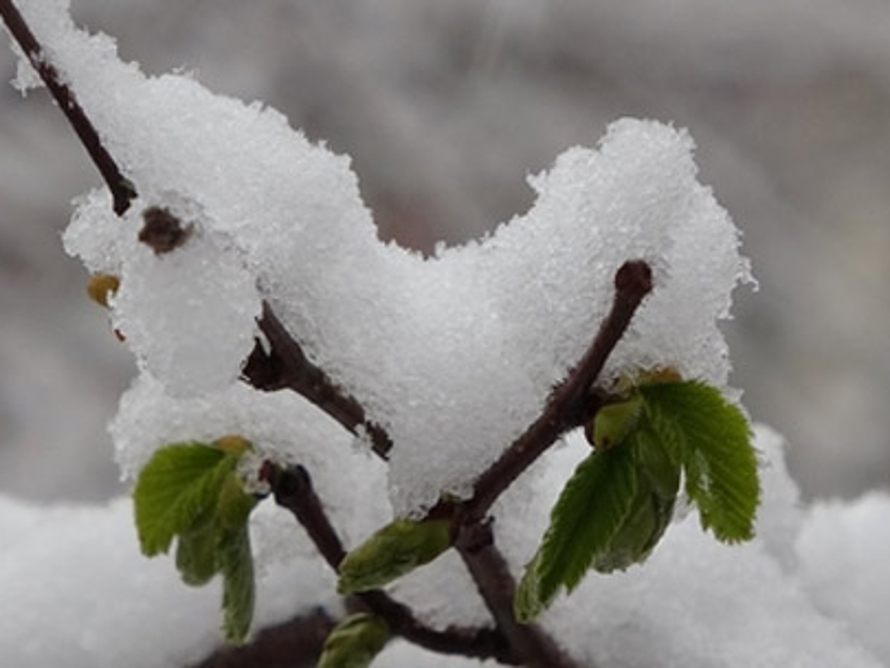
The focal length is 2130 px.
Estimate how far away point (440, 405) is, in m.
0.227
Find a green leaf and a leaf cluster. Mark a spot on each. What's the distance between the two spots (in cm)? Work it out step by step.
Green leaf: pixel (581, 528), depth ~ 21.7 cm
Leaf cluster: pixel (647, 484), depth ~ 21.7 cm
Offset in the image plane ~ 0.8 cm
Depth offset = 21.7 - 21.7 = 0.0 cm
Straight-line distance = sqrt(offset in the image plane**2 + depth offset**2) = sqrt(0.8**2 + 0.0**2) = 0.8 cm
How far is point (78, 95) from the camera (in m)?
0.209
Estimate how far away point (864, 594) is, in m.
0.310
